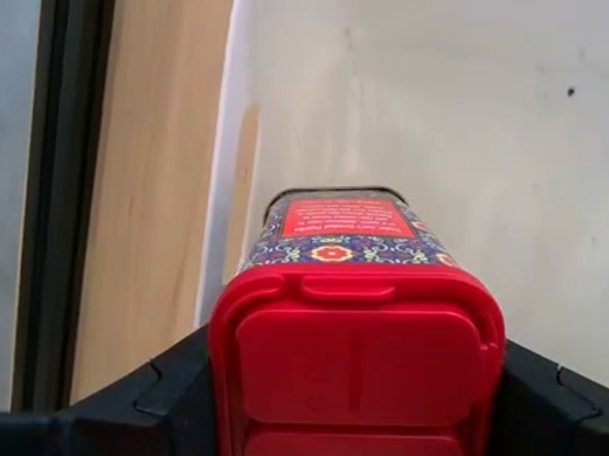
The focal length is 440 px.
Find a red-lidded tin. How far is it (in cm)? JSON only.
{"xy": [357, 336], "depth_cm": 6.8}
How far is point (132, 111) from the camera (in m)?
0.20
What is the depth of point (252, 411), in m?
0.07
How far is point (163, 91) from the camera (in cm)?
19.5
